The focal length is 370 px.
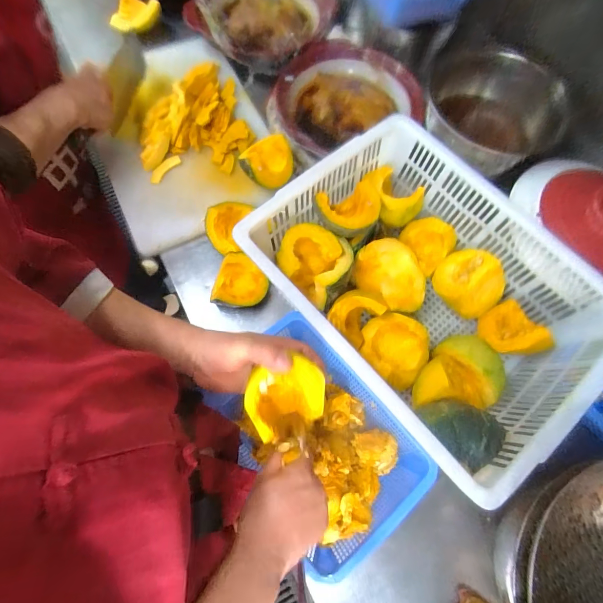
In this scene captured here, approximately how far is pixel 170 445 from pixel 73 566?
0.091 metres

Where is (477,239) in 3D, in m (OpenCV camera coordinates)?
(0.308, -0.109, 0.642)

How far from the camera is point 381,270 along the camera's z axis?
2.111 ft

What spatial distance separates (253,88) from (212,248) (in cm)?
44.9

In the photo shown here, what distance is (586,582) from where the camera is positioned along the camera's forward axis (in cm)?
45.1

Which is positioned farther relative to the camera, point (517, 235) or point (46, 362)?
point (517, 235)

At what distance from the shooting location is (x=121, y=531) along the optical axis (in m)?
0.225

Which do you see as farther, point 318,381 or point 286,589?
point 286,589

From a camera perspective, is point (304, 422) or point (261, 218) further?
point (261, 218)

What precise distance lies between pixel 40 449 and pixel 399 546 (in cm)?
54.9

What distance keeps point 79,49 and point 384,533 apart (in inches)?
47.04

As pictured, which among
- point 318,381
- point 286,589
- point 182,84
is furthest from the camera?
point 286,589

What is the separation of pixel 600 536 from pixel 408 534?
9.66 inches

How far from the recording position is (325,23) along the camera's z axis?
88.8 cm

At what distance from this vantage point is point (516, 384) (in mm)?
602

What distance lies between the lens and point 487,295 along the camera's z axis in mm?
625

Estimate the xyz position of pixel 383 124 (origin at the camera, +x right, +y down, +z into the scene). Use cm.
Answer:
(13.7, -29.5, 61.3)

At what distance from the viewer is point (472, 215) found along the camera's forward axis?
2.038ft

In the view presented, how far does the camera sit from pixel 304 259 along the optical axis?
59.1 cm

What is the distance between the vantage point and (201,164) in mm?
728

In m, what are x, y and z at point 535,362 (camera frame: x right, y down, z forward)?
(0.391, 0.102, 0.613)

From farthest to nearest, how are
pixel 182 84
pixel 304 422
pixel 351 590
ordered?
pixel 182 84 → pixel 351 590 → pixel 304 422

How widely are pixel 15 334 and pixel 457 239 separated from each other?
65.1 cm
